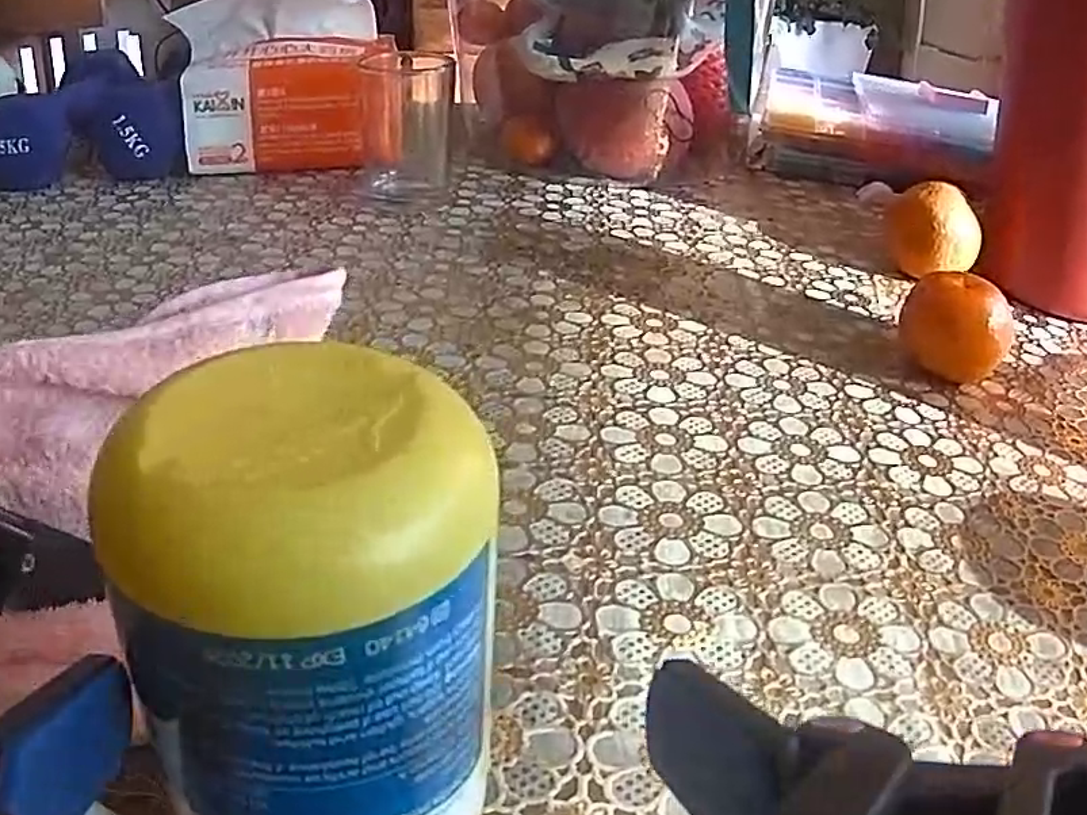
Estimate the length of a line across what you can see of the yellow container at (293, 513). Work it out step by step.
Actual span ≈ 5.6 cm
Edges: (125, 642), (490, 642)
Apparent span = 490 - 125 = 365 px
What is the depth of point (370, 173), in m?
0.583
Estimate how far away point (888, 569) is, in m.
0.282
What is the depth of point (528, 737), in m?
0.239
